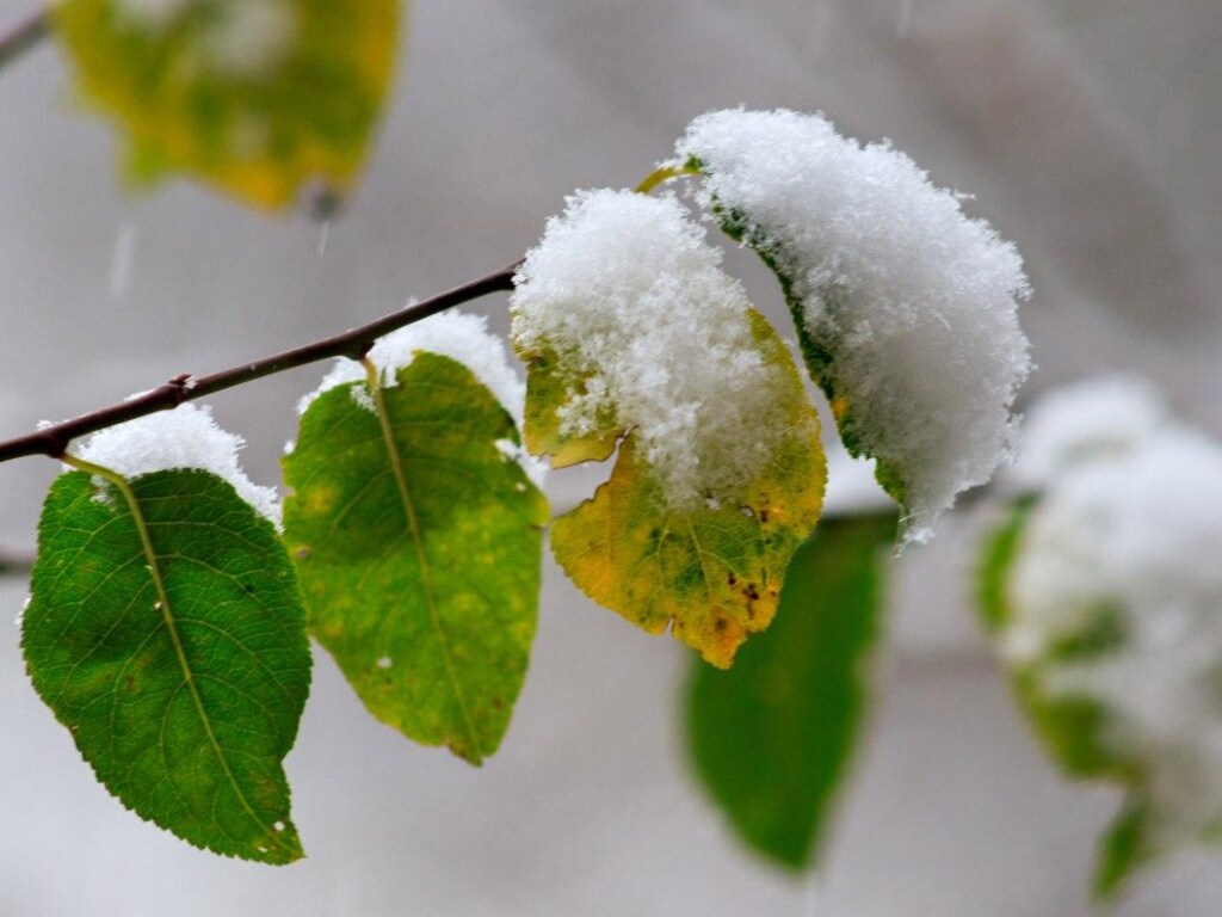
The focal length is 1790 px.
The physical width of the snow clump on leaf at 877,294 comes out to one inch.
The maximum extent of the green leaf at 419,552 is roughly two inches.
